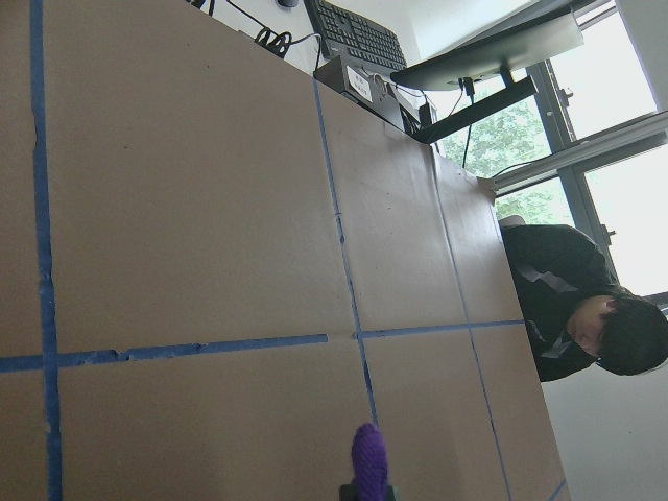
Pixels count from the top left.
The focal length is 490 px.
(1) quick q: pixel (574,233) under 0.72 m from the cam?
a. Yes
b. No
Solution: b
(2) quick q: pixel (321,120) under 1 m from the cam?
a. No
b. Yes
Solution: b
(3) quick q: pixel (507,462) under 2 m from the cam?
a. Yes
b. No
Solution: a
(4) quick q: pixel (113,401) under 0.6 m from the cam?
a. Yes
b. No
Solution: a
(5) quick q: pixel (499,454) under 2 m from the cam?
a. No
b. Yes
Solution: b
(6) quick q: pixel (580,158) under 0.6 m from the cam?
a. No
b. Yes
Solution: a
